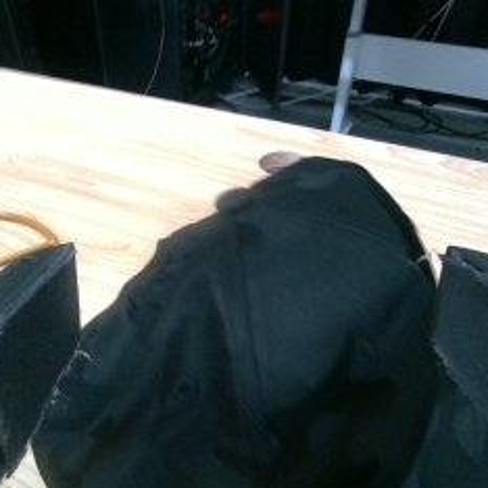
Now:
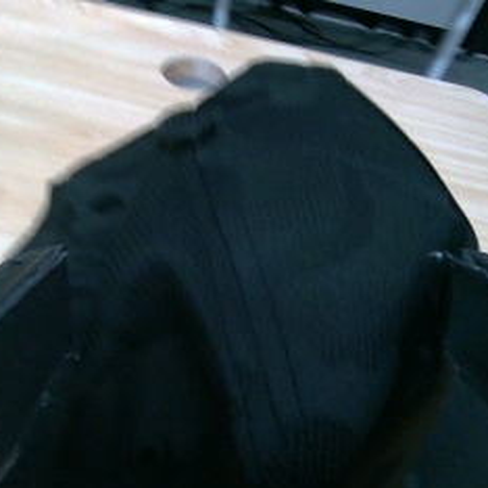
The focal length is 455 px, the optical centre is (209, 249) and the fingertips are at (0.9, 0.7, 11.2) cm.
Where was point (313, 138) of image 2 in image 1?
[316, 209]
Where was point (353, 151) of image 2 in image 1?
[343, 218]
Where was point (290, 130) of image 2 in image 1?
[302, 203]
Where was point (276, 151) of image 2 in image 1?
[288, 216]
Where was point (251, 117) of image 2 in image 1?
[280, 195]
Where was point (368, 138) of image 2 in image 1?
[356, 210]
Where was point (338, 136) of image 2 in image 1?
[335, 208]
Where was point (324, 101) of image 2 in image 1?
[336, 185]
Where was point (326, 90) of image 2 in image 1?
[340, 178]
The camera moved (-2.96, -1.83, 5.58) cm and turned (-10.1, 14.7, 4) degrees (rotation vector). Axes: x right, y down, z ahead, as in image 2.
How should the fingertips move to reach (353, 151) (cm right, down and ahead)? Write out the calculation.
Same point in image 1: (343, 218)
Lens distortion: small
Without the rotation = (343, 218) rotated by (10.1, -14.7, -4) degrees = (219, 133)
Shift in x = 219 - 353 = -134 px
Pixels from centre = 219 - 209 = 10 px
Depth = (focal length * move right - pixels from centre * move ahead) / shift = (455 * (-2.96) - 10 * 5.58) / (-134) = (-1346.8 - 55.8) / (-134) = -1402.6 / (-134) = 10.5 cm
Right of the camera = (x - centre x) * depth / focal length = (353 - 209) * 10.5 / 455 = 3.3 cm
Down from the camera = (y - centre y) * depth / focal length = (151 - 249) * 10.5 / 455 = -2.3 cm
Offset = (right, down, depth) - fingertips = (3.3, -2.3, 10.5) - (0.9, 0.7, 11.2) = (2.4, -3.0, -0.7) cm
Would the fingertips close on that exact spot? no
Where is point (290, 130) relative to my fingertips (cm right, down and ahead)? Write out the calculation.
Same point in image 1: (302, 203)
Lens distortion: small
Without the rotation = (302, 203) rotated by (10.1, -14.7, -4) degrees = (179, 118)
Shift in x = 179 - 290 = -111 px
Pixels from centre = 179 - 209 = -30 px
Depth = (focal length * move right - pixels from centre * move ahead) / shift = (455 * (-2.96) - (-30) * 5.58) / (-111) = (-1346.8 - (-167.4)) / (-111) = -1179.4 / (-111) = 10.6 cm
Right of the camera = (x - centre x) * depth / focal length = (290 - 209) * 10.6 / 455 = 1.9 cm
Down from the camera = (y - centre y) * depth / focal length = (130 - 249) * 10.6 / 455 = -2.8 cm
Offset = (right, down, depth) - fingertips = (1.9, -2.8, 10.6) - (0.9, 0.7, 11.2) = (1.0, -3.5, -0.6) cm
Would the fingertips close on that exact spot? no
